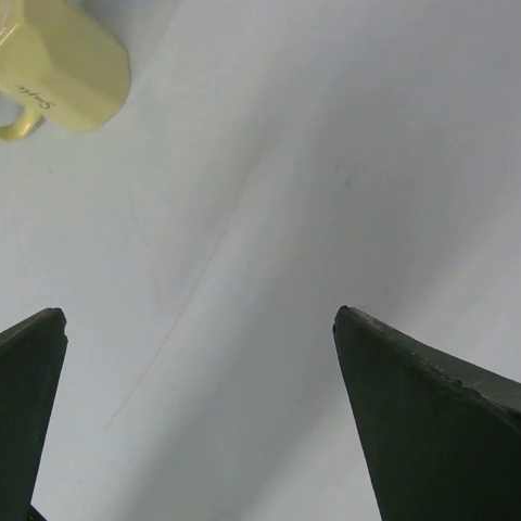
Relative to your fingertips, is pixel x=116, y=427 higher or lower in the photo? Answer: lower
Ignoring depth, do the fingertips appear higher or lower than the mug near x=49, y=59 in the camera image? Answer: lower
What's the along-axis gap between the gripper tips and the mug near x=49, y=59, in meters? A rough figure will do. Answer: 0.20 m
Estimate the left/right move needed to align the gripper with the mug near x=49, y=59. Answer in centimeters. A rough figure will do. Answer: left: 9 cm
